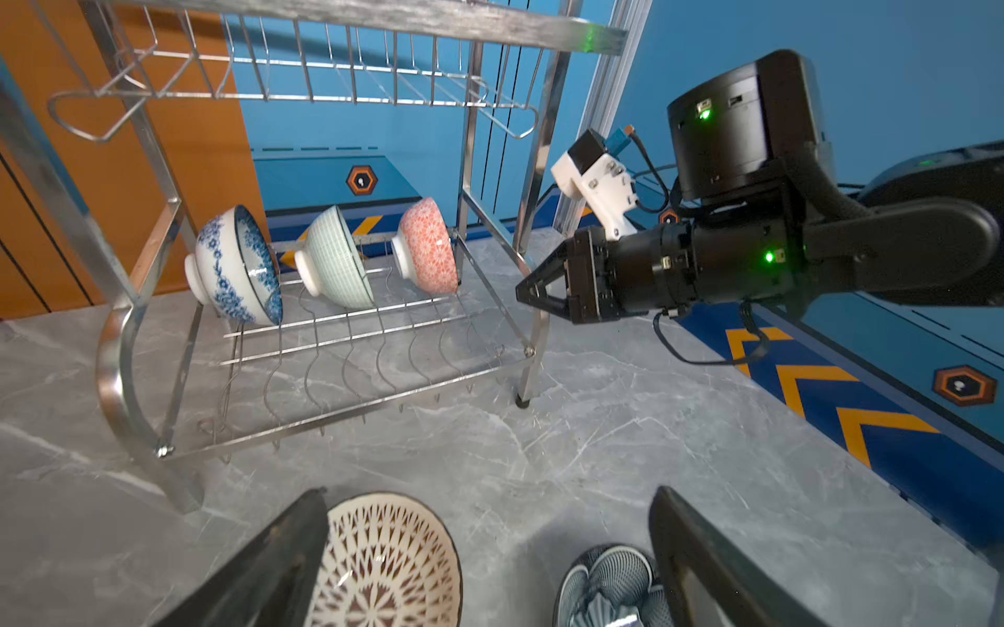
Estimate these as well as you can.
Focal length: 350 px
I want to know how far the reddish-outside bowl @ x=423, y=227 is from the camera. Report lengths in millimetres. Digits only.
394

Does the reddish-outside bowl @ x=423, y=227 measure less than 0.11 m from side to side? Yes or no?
yes

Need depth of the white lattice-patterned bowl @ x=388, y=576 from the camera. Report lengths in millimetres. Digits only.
266

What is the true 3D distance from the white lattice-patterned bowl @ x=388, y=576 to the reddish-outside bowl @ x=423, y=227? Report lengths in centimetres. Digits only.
30.3

